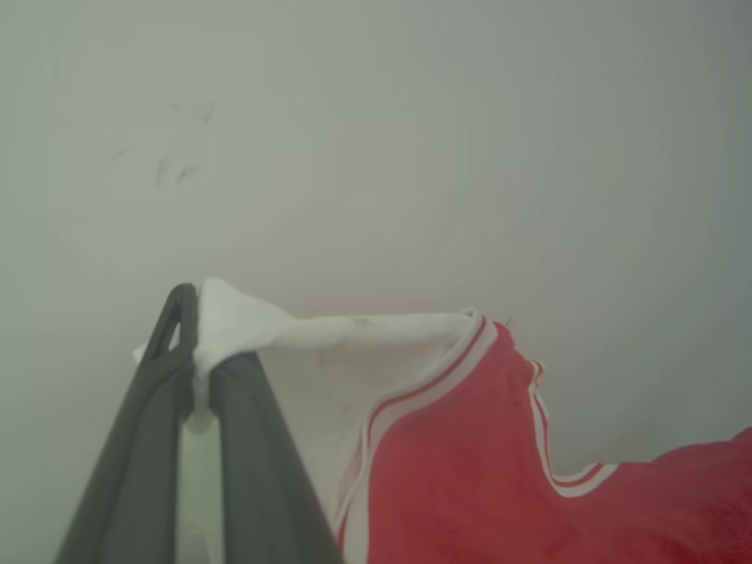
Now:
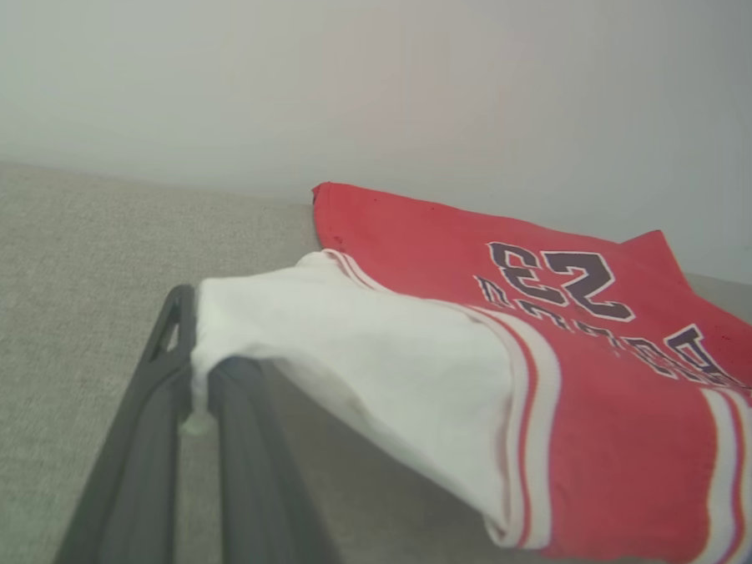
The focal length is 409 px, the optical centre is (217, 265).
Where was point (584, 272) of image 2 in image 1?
out of view
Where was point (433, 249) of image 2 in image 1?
out of view
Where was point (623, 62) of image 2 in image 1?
[643, 351]
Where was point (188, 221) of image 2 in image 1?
out of view
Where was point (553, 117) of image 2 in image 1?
[568, 425]
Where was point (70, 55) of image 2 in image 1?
out of view
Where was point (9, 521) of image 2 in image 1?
out of view
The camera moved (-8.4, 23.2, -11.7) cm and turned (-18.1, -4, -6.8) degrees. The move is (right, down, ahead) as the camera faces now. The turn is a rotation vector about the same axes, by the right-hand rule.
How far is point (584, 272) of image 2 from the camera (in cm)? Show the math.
Match in image 1: out of view, so can't triangulate
Depth by eye ≈ 31.0 cm
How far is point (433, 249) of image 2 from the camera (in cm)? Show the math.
Match in image 1: out of view, so can't triangulate
Depth by eye ≈ 31.4 cm
